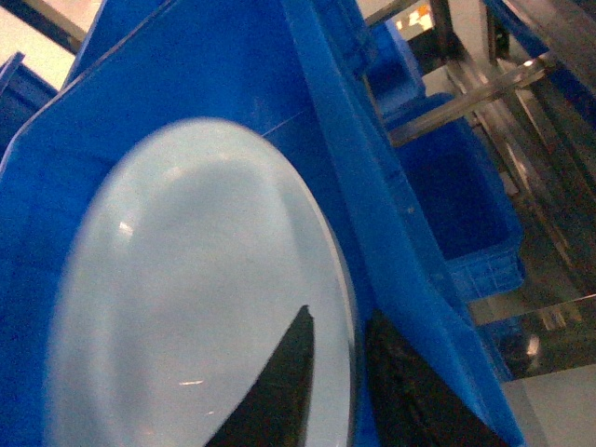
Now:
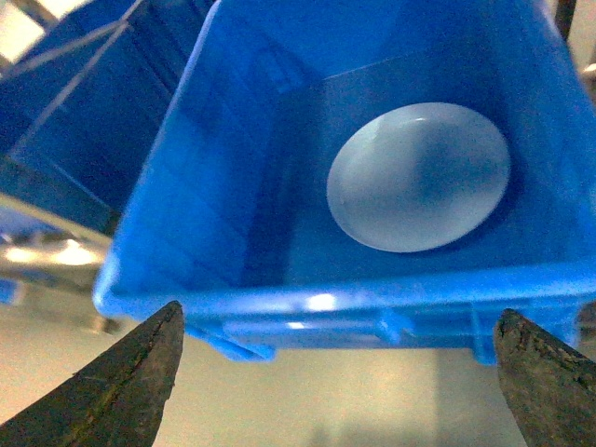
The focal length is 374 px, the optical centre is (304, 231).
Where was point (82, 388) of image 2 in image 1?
on the gripper
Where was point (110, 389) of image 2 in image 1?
on the gripper
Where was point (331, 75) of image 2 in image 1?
hidden
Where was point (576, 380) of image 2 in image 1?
on the gripper
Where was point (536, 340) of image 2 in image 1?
on the gripper
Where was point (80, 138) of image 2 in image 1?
out of view
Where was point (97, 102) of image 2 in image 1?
out of view
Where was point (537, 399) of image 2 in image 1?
on the gripper
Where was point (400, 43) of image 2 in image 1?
[253, 120]
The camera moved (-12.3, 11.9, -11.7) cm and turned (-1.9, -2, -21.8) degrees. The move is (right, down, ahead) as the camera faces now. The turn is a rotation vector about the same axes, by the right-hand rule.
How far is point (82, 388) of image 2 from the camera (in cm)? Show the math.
In image 1: it moves with the camera, so can't triangulate
Estimated depth ≈ 6.7 cm
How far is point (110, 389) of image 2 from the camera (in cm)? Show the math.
In image 1: it moves with the camera, so can't triangulate
Estimated depth ≈ 6.7 cm
